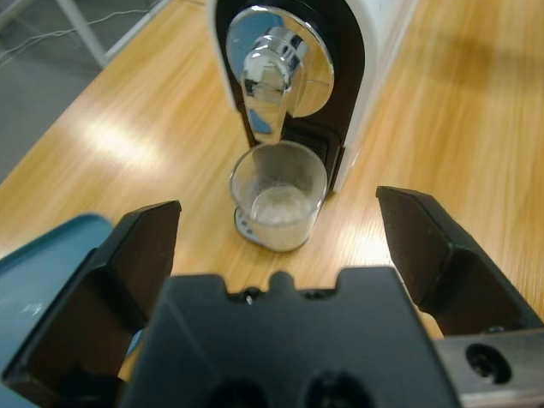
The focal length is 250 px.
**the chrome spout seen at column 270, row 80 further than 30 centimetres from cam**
no

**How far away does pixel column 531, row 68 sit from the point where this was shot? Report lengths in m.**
roughly 0.360 metres

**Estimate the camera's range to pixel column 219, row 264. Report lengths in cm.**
roughly 27.5 centimetres

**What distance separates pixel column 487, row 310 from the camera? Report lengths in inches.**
roughly 2.5 inches

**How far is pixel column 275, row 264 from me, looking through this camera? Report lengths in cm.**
roughly 27.1 centimetres

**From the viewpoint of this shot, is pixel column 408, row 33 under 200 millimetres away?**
no

